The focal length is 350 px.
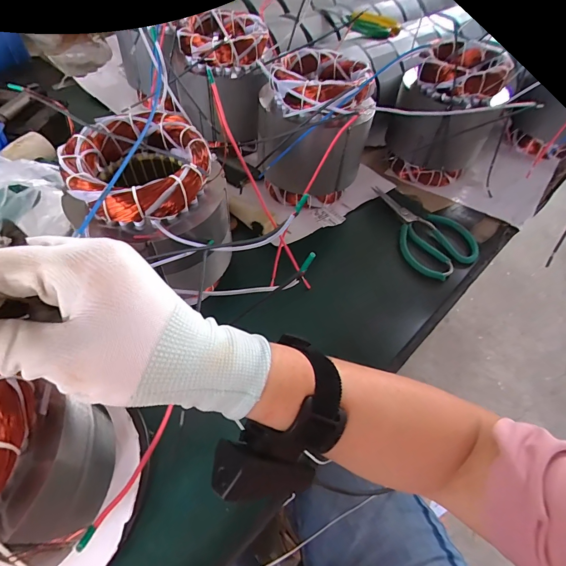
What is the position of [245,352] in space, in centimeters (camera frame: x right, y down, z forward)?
(-2.1, 3.9, 19.9)

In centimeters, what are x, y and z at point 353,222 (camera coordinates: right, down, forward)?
(11.0, -9.5, 54.6)

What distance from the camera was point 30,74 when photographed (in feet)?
2.454

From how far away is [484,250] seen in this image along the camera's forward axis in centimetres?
54.2

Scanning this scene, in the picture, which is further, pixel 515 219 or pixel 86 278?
pixel 515 219

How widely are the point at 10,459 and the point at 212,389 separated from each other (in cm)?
10.7

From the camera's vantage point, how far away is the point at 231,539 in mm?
307

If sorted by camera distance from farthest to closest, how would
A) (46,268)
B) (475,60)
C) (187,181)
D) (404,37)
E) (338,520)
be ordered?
(404,37)
(475,60)
(338,520)
(187,181)
(46,268)

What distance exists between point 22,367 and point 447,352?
4.796 ft

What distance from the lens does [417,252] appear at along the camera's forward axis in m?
0.515

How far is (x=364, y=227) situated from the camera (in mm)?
536

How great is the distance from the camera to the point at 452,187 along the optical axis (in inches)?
25.30

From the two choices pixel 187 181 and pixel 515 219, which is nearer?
pixel 187 181

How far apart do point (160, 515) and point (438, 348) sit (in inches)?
50.98

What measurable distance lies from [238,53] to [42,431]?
50.6cm

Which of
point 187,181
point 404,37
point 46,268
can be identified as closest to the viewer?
point 46,268

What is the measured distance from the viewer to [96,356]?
0.505 ft

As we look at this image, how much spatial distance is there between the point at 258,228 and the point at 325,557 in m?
0.455

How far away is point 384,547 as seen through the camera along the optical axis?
1.484 feet

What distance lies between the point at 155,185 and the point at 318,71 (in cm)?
34.0

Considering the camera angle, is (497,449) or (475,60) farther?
(475,60)

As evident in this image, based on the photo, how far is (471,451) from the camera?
24.2 centimetres

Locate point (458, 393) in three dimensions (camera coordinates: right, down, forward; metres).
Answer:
(0.647, 0.409, 1.296)
